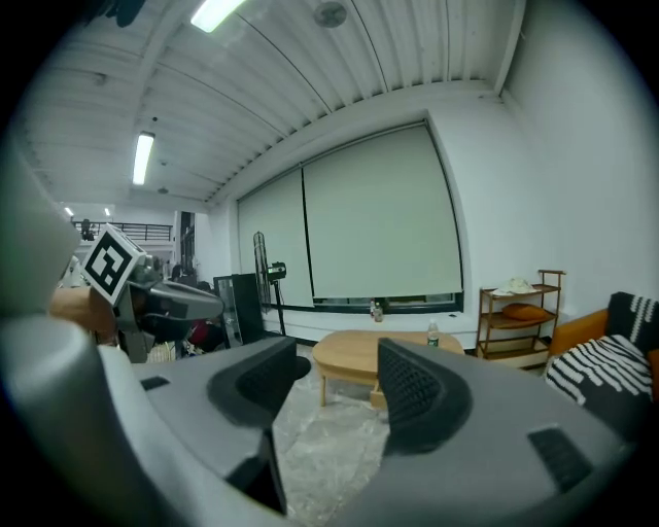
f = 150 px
> Which is the far one, the point at (297, 272) or the point at (226, 266)?
The point at (226, 266)
> How far off is the point at (310, 307) from whoever took this picture (m)?
2.25 meters
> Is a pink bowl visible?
No
> Give the pixel coordinates of the table. It may not be in the frame, in which case answer "null".
(354, 350)
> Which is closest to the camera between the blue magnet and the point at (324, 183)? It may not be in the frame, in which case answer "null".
null
